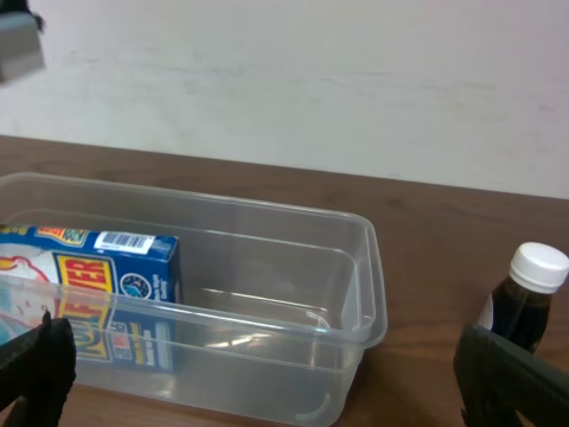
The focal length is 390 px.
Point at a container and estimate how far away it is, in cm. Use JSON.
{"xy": [276, 322], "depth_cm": 20.2}
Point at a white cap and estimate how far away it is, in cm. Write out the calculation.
Pixel: (541, 265)
Edges: (528, 289), (550, 247)
Apparent span = √((550 - 528)² + (289 - 247)²) = 47 px
True span ≈ 3.1 cm
Distance = focal length × true span / apparent span = 390 × 3.1 / 47 = 25.7 cm
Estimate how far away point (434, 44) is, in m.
0.509
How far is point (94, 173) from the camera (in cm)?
56.6
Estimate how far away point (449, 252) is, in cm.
43.7
